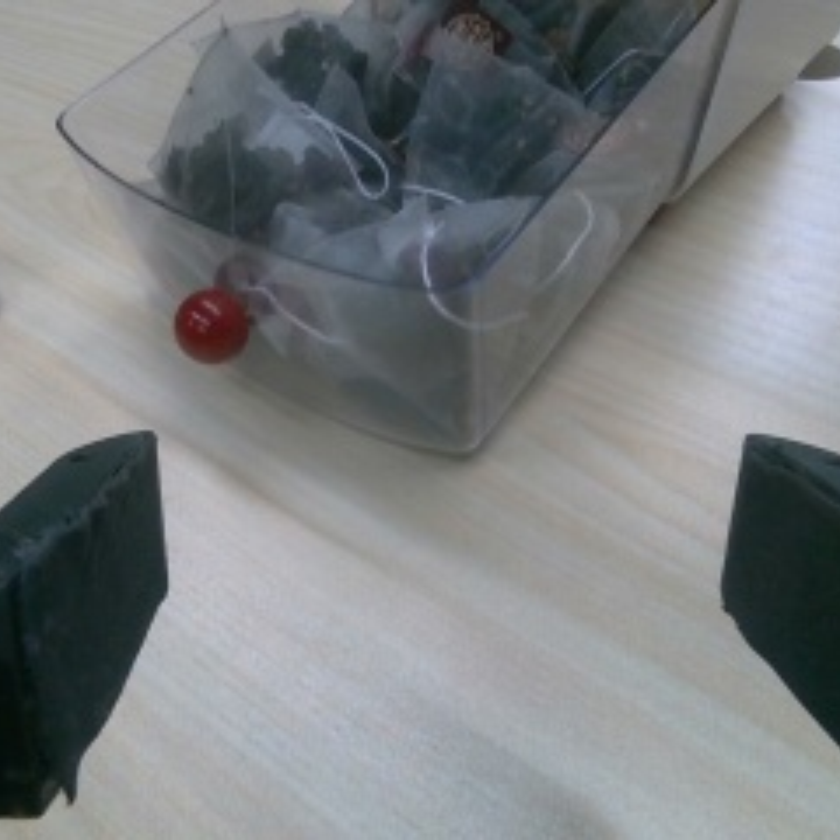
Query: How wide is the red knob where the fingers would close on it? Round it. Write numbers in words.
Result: Two centimetres
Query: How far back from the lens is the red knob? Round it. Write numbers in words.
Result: Seventeen centimetres
